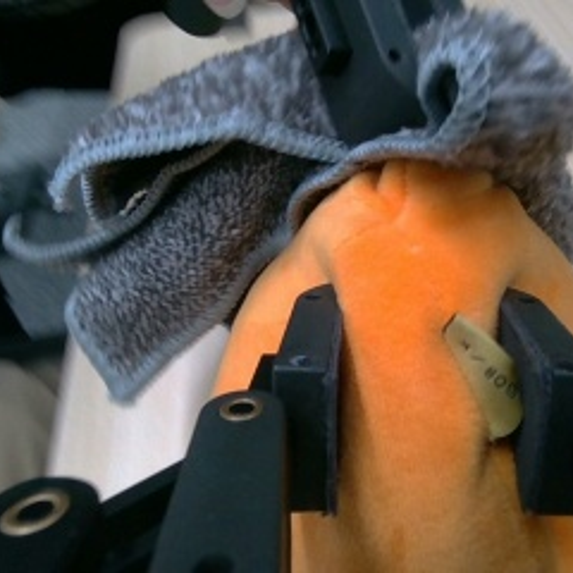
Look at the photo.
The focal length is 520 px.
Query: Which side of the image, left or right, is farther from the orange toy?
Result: Left.
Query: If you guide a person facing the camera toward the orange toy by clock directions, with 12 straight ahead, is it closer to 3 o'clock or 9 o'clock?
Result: 9 o'clock.
